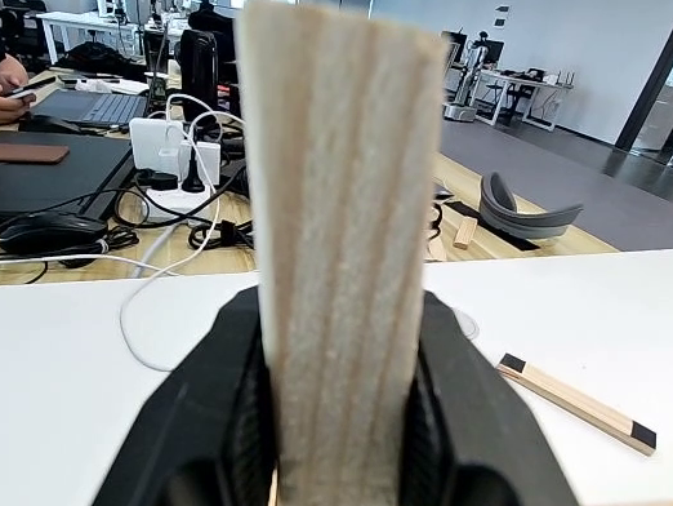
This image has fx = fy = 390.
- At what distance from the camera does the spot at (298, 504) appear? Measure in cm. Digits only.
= 7.1
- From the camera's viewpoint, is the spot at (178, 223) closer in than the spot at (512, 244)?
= yes
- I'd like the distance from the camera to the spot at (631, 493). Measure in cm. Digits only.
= 28.9
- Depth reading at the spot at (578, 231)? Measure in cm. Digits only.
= 77.4
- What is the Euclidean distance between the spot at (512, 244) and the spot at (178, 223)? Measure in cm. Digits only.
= 54.5
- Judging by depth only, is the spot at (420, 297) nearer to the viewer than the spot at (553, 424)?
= yes
